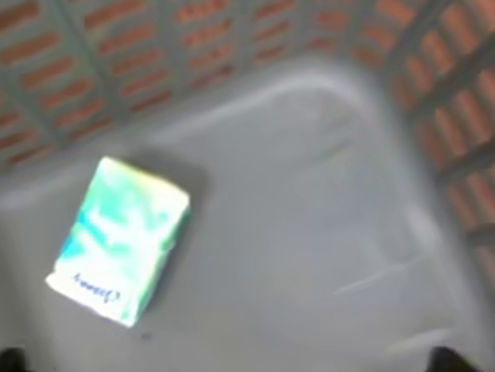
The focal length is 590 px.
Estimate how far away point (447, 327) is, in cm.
31.1
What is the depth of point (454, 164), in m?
0.291
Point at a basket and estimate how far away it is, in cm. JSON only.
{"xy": [485, 69], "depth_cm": 23.8}
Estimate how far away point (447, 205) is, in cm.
31.2
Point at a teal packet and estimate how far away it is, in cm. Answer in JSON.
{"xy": [119, 239], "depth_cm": 30.6}
